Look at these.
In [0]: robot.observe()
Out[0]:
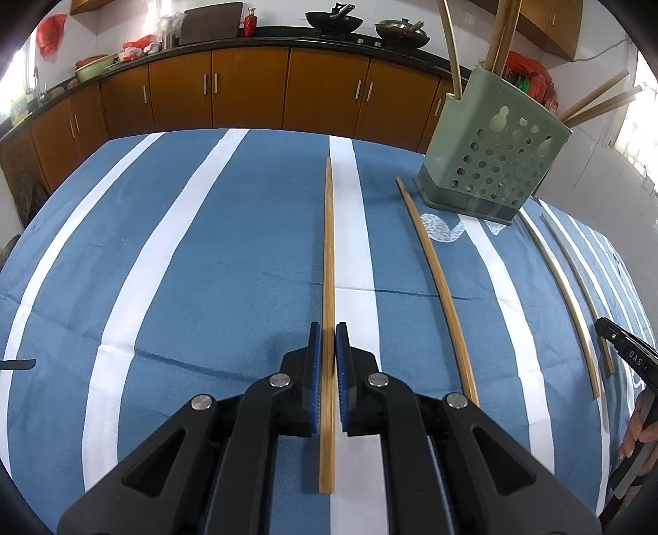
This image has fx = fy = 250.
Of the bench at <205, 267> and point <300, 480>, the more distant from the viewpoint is the bench at <205, 267>.
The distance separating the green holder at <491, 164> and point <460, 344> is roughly 168mm.
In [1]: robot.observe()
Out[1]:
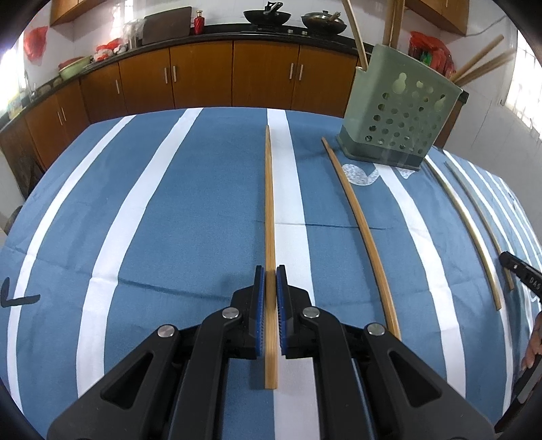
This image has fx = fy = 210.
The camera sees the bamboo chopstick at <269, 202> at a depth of 169mm.
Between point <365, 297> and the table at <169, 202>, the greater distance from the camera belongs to the table at <169, 202>.
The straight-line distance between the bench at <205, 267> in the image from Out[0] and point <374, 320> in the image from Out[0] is 107mm.
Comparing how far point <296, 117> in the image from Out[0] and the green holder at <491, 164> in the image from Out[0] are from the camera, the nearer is the green holder at <491, 164> in the image from Out[0].
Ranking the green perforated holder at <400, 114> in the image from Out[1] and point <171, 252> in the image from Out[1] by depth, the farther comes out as the green perforated holder at <400, 114> in the image from Out[1].
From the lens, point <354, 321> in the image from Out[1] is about 114mm away.
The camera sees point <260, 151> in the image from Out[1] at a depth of 220mm.
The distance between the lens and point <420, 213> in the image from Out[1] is 184mm.
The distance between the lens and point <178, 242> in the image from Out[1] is 139mm.
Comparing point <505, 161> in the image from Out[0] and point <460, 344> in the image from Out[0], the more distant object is point <505, 161> in the image from Out[0].
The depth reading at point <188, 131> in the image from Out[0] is 271mm.
